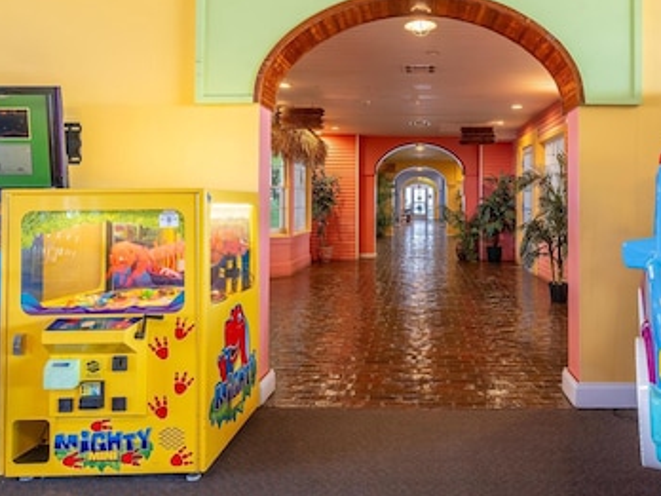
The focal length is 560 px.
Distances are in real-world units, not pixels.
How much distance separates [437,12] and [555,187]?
5.07 meters

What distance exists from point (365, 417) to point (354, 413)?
11cm

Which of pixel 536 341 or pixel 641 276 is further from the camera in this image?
pixel 536 341

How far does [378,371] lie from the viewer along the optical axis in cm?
462

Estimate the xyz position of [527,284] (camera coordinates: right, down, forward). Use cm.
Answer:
(337, 62, 909)

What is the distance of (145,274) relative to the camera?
3132mm

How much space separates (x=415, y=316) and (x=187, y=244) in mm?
4262

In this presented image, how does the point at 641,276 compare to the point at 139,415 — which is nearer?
the point at 139,415

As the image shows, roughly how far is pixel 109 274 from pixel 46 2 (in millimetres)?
2175

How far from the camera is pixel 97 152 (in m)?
4.13

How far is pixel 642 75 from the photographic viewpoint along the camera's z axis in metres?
3.48

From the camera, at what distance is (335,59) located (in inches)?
269

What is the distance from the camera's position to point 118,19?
4.08m

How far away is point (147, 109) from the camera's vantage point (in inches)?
159

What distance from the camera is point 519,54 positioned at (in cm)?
602

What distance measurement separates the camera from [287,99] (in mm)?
9546

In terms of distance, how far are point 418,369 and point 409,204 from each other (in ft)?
132

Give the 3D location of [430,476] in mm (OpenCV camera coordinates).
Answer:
(514, 1147, 2792)

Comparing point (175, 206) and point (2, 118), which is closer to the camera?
point (175, 206)

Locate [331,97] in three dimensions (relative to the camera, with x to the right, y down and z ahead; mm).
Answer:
(66, -2490, 9300)

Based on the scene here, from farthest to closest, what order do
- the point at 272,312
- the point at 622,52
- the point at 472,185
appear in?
the point at 472,185 > the point at 272,312 > the point at 622,52

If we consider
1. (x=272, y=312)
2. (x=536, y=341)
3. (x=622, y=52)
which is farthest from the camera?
(x=272, y=312)

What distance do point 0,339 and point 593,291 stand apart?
3.42 m
